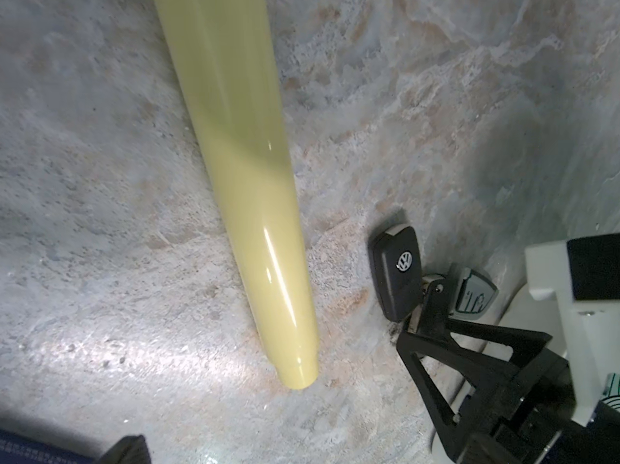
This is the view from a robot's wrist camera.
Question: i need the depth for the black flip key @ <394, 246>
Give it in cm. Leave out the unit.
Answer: 20.1

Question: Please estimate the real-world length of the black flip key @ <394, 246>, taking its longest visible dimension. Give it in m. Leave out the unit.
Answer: 0.063

